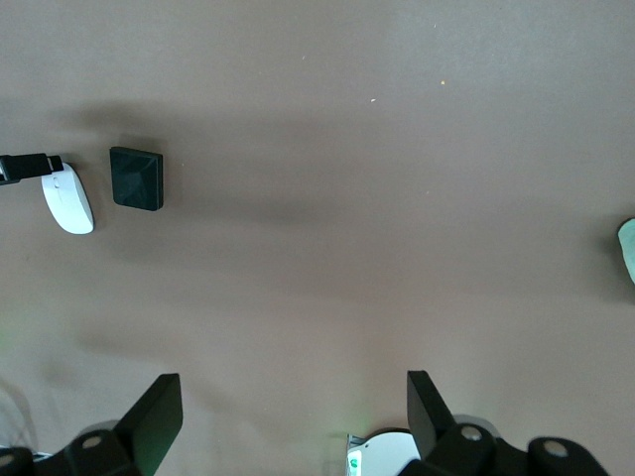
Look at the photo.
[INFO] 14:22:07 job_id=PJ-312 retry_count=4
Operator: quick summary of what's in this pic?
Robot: A plain greyish surface with a dark square piece with a raised top, a smooth white rounded object next to a black one, a pale mint item cut off at one side, and black gripper fingers near another white object.
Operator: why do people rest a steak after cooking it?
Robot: So it keeps more of its juices
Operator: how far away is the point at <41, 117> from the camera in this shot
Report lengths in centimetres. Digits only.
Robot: 54.6
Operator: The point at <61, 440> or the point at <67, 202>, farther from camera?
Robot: point at <61, 440>
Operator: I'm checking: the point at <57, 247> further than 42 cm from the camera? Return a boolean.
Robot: true
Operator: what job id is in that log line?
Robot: The job id is PJ-312.
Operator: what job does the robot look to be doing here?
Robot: Probably picking up or sorting small objects on a flat surface, though nothing is clearly being grasped yet.
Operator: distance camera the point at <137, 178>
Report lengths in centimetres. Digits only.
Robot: 54.0
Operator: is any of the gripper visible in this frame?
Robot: Yes, at the bottom edge
